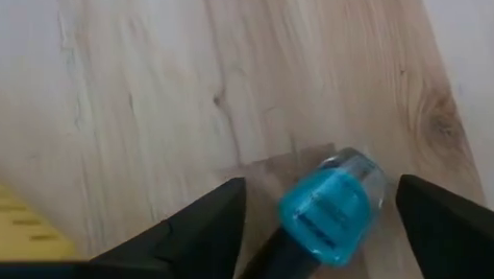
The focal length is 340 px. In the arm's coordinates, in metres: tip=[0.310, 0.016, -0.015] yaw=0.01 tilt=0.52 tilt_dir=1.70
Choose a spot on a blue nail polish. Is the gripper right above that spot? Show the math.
Blue nail polish: at (325, 214)
Going straight down, the gripper lands at: (327, 188)
Error right in the image ~ -0.001 m
Error up in the image ~ -0.007 m
Image right, in the arm's axes = (cos(yaw), sin(yaw)) = (cos(0.01), sin(0.01)) = (1.000, 0.010)
Image up, in the arm's axes = (-sin(yaw), cos(yaw)) = (-0.010, 1.000)
Move = error right * image right + error up * image up = -0.001 * (1.000, 0.010) + (-0.007) * (-0.010, 1.000) = (-0.001, -0.007) m
New position = tip + move = (0.310, 0.016) + (-0.001, -0.007) = (0.309, 0.009) m
Distance to move = sqrt((-0.001)**2 + (-0.007)**2) = 0.007 m
Lined up (within 0.02 m)? 0.007 < 0.02, so yes
